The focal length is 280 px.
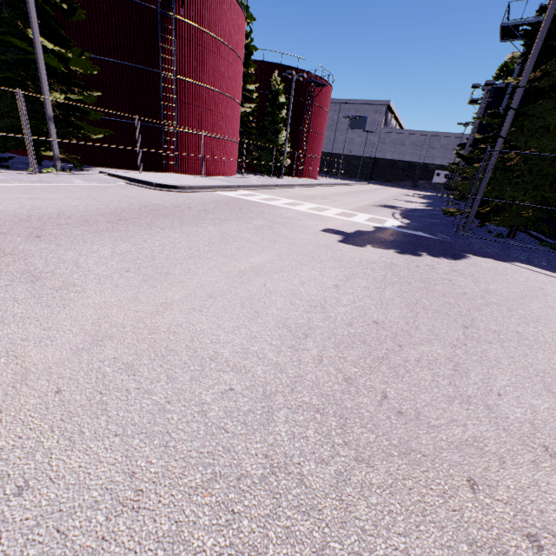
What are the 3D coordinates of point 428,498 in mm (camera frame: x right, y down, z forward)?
(1010, 1475, 1862)

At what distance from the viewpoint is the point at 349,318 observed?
3.99 metres

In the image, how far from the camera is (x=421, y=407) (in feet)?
8.54

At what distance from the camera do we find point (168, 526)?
1552mm

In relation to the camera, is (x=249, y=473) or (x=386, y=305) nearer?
(x=249, y=473)

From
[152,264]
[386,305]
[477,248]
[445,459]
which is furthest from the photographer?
[477,248]

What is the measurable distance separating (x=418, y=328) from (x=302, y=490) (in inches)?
114

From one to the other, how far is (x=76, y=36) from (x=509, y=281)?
2364cm

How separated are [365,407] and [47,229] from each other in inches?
275

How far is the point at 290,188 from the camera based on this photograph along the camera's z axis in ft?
73.3

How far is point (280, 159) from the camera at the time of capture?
32594 mm

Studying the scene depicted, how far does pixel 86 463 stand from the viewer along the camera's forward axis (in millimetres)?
1799

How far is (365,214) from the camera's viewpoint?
46.6ft

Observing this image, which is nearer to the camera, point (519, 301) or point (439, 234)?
point (519, 301)

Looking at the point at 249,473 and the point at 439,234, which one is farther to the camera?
the point at 439,234

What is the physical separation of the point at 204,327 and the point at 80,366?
4.09ft

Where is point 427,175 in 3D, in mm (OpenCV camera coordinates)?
(33152, -22774, 61500)

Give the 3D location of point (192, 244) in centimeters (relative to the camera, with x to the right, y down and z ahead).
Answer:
(-191, -75, 620)

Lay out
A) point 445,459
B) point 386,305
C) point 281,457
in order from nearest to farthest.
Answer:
1. point 281,457
2. point 445,459
3. point 386,305

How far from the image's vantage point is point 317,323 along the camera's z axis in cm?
375

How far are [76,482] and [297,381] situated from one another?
5.77 ft

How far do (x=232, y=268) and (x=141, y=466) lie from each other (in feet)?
12.1

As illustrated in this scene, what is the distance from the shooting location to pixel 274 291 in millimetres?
4508
